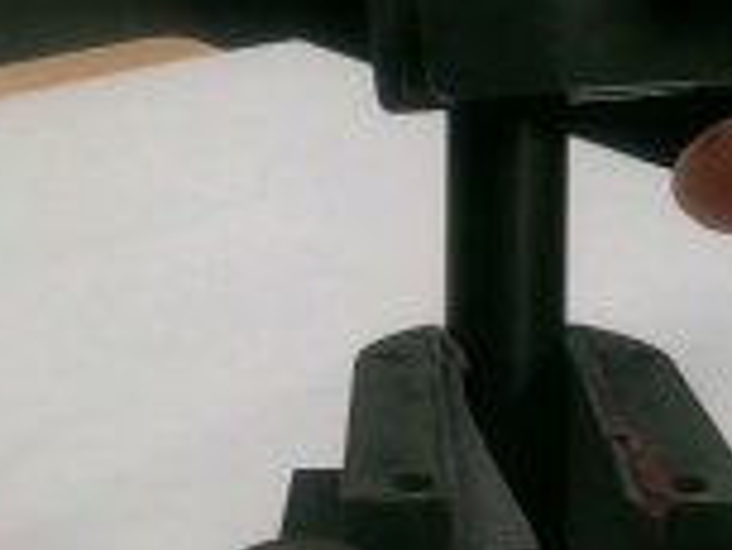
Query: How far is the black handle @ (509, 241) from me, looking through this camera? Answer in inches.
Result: I'd estimate 3.4 inches.
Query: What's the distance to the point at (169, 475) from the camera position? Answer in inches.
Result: I'd estimate 10.2 inches.
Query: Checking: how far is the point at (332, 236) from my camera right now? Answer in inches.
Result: I'd say 15.4 inches.
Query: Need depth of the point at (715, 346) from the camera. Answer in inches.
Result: 13.6 inches, roughly.
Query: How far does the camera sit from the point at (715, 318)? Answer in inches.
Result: It's roughly 14.3 inches from the lens.
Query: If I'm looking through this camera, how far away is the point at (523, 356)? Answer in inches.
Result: Estimated at 3.5 inches.
